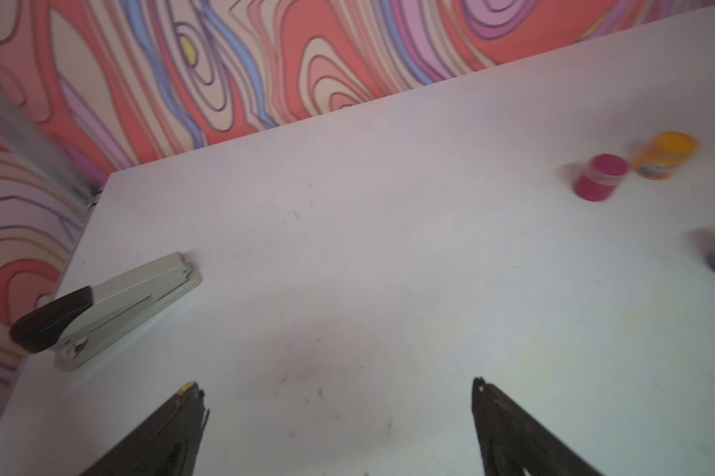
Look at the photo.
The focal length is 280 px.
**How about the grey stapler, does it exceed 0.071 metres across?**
No

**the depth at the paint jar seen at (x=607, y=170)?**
0.274 metres

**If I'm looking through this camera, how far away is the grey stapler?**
0.261 metres

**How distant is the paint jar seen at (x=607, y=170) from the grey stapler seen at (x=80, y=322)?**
0.529 metres

